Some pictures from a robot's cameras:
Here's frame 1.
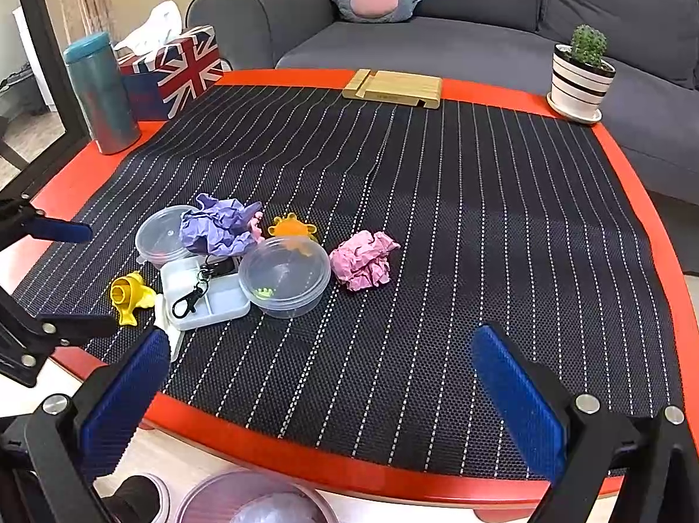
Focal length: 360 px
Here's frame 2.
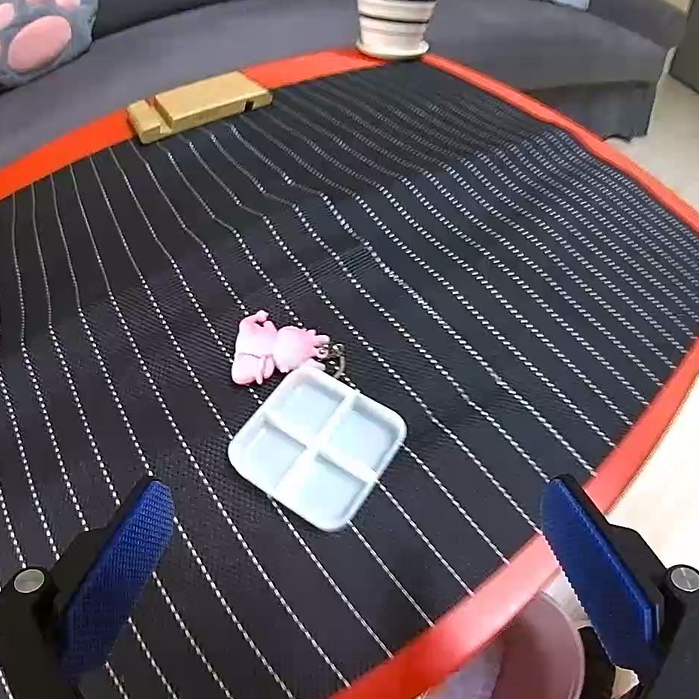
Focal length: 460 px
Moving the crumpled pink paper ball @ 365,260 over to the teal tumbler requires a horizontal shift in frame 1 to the left.
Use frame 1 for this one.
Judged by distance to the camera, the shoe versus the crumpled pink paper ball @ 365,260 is farther.
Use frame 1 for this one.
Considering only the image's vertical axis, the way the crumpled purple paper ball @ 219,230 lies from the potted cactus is down.
